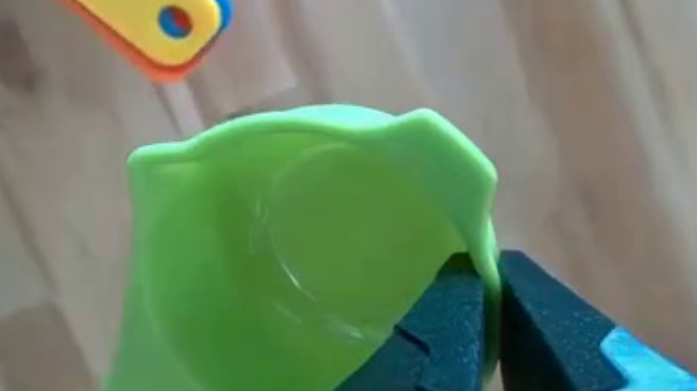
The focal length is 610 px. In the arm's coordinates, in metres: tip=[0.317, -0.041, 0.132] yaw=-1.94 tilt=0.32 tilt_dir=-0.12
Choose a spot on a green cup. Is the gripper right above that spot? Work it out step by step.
Green cup: at (312, 207)
Going straight down, the gripper lands at: (485, 201)
Error right in the image ≈ -0.037 m
Error up in the image ≈ 0.010 m
Image right, in the arm's axes = (cos(yaw), sin(yaw)) = (cos(-1.94), sin(-1.94)) = (-0.361, -0.933)
Image up, in the arm's axes = (-sin(yaw), cos(yaw)) = (0.933, -0.361)
Move = error right × image right + error up × image up = -0.037 × (-0.361, -0.933) + 0.010 × (0.933, -0.361) = (0.023, 0.031) m
Goal = tip + move = (0.317, -0.041) + (0.023, 0.031) = (0.340, -0.010) m
Distance to move = √(0.023² + 0.031²) = 0.039 m
Lined up (within 0.02 m)? 0.039 ≥ 0.02, so no
